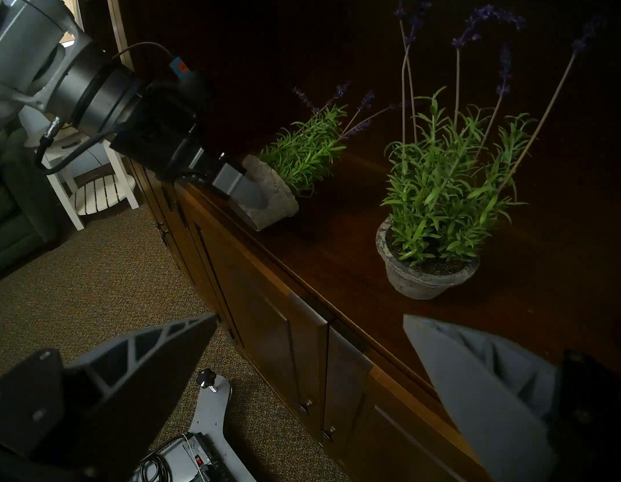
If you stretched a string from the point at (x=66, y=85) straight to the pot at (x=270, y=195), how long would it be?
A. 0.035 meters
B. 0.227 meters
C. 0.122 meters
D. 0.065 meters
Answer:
B
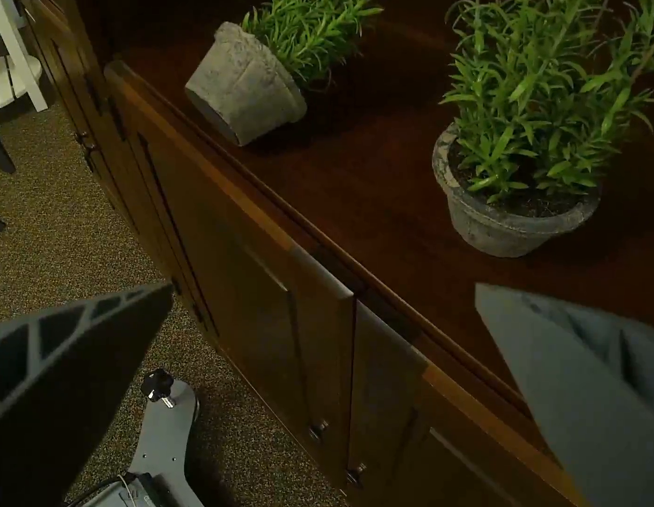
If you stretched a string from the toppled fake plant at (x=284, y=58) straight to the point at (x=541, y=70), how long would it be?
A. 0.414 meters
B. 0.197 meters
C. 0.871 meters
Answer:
B
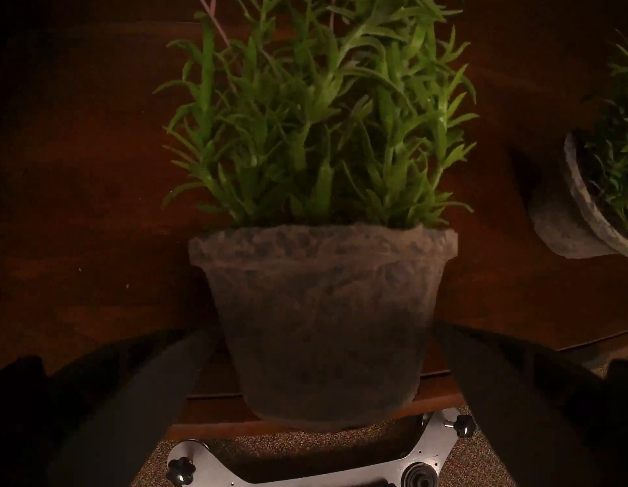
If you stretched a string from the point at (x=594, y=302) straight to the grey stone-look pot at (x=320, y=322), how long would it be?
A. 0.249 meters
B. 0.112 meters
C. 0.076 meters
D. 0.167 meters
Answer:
A
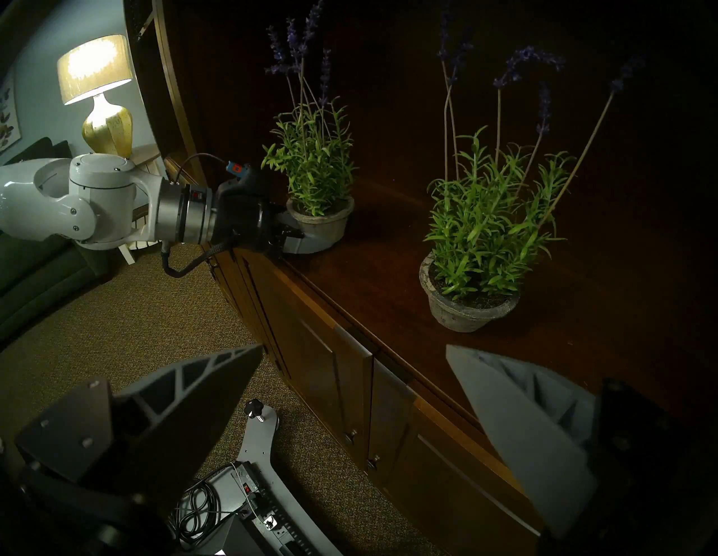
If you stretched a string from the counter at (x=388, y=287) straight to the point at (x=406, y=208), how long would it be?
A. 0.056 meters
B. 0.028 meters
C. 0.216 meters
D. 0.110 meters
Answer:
C
